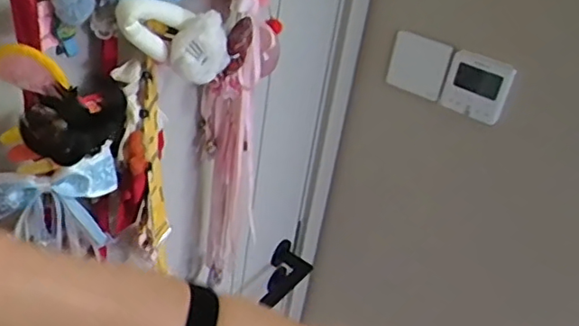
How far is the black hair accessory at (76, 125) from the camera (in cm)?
41.9
